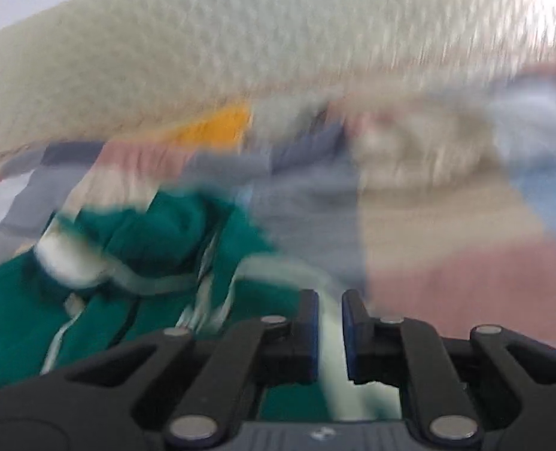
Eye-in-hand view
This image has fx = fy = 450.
Check if the spot at pixel x=546, y=229 is closer to camera than the spot at pixel x=359, y=7. Reply YES or NO. -> YES
What is the depth value of the spot at pixel x=521, y=350? -> 7.9 cm
Please identify which of the spot at pixel x=382, y=213 and the spot at pixel x=159, y=339 is nearest the camera. -> the spot at pixel x=159, y=339
Could you estimate how far the spot at pixel x=66, y=154 is from the camera? -> 93.0 cm
